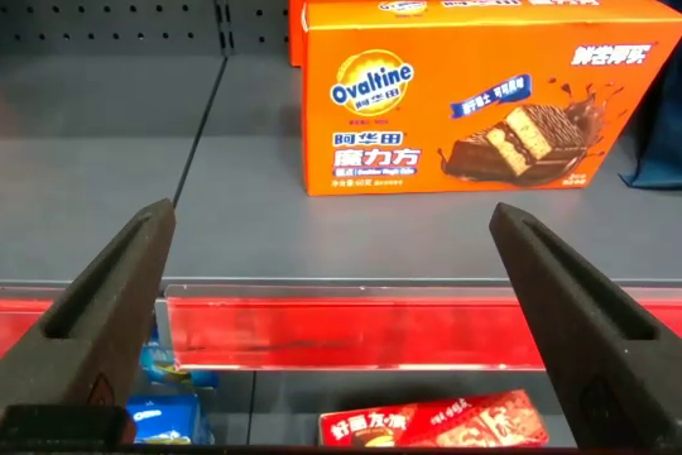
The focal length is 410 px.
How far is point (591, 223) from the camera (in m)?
0.25
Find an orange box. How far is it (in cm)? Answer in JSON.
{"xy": [472, 95], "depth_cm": 22.6}
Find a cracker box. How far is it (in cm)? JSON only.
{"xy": [494, 421], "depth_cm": 48.0}
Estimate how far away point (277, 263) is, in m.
0.22
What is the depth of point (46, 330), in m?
0.08
